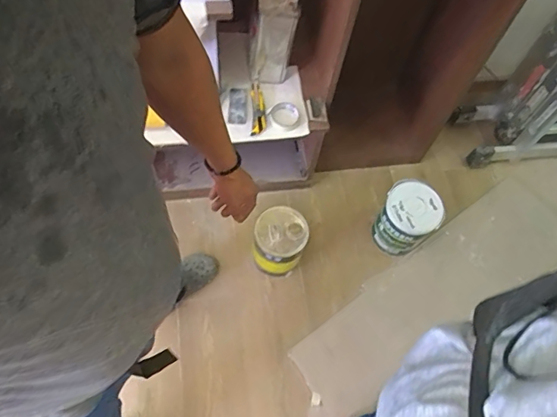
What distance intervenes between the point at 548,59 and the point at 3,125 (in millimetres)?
1755

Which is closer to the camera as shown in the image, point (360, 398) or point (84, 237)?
point (84, 237)

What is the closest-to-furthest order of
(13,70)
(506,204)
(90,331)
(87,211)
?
1. (13,70)
2. (87,211)
3. (90,331)
4. (506,204)

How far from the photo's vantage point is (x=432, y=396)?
0.520 meters

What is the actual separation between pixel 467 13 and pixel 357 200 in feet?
2.291

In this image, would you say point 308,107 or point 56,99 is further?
point 308,107

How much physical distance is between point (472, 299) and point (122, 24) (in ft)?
5.272

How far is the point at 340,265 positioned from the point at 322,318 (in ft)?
0.647

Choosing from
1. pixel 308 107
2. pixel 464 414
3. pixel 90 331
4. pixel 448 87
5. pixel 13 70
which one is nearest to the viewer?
pixel 13 70

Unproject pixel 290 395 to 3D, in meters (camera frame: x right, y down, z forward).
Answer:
(0.035, 0.569, 1.415)

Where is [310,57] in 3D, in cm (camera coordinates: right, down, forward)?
(9.8, -45.5, 140.8)

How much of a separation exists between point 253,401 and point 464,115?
4.610 ft

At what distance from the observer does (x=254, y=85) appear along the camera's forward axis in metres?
1.354

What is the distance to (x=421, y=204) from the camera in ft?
4.809

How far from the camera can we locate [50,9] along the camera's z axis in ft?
0.759

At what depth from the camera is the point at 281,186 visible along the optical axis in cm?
170.7

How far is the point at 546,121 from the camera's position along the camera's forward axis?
5.312 feet

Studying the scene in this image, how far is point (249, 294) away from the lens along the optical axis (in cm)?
154.0

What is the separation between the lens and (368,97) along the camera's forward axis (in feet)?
5.686

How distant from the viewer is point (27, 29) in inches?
8.70

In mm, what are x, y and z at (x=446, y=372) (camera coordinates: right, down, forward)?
(195, 190, 540)

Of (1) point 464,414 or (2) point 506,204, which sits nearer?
(1) point 464,414

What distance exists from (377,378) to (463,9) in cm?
112.1
